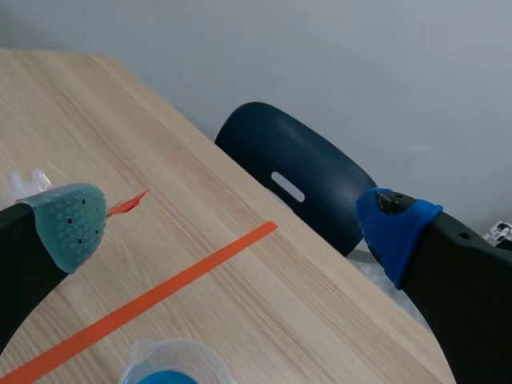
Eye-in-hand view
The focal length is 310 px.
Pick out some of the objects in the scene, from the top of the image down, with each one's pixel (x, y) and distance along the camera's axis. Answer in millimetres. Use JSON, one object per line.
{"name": "dark blue chair", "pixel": [262, 138], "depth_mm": 773}
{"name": "clear plastic bag", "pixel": [18, 188], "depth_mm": 421}
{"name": "clear plastic container", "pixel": [174, 362], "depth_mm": 286}
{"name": "orange tape strip", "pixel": [33, 370], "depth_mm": 286}

